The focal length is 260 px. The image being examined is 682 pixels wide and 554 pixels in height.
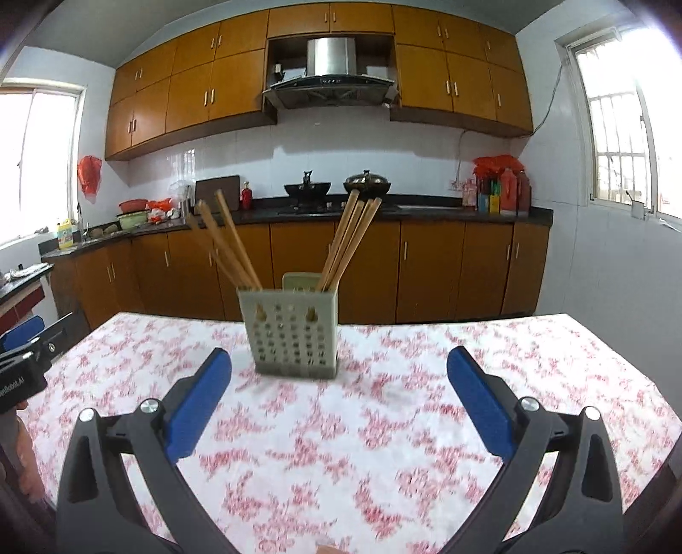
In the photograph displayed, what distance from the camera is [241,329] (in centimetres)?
50.3

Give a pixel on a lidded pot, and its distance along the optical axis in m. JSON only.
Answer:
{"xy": [368, 183], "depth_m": 1.578}

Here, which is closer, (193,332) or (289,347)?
(289,347)

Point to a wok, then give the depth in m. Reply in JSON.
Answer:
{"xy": [307, 188], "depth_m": 1.548}

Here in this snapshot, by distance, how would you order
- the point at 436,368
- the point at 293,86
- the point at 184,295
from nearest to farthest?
the point at 436,368, the point at 293,86, the point at 184,295

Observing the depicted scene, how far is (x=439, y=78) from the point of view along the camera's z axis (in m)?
1.327

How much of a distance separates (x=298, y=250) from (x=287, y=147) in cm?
94.1

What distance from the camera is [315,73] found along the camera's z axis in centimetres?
139.5

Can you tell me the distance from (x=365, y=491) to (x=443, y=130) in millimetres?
2283

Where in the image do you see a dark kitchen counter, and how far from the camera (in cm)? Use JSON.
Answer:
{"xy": [426, 211], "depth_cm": 154.5}

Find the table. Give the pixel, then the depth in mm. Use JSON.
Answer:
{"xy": [490, 354], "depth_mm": 405}

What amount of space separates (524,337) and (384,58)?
7.391 ft

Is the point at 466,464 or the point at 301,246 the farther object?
the point at 301,246

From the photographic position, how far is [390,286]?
159.4cm

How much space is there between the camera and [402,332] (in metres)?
0.501

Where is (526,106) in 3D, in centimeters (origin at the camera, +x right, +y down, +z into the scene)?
(147.0, -135.8, 132.8)

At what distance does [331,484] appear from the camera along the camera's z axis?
204 millimetres

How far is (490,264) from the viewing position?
1.532 m

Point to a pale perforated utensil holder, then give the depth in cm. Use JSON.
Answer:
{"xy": [294, 337], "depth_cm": 35.2}

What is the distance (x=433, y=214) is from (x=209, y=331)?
54.04 inches

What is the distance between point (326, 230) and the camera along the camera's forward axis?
4.869 ft

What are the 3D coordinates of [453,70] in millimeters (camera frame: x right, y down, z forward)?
(812, -1486, 1292)
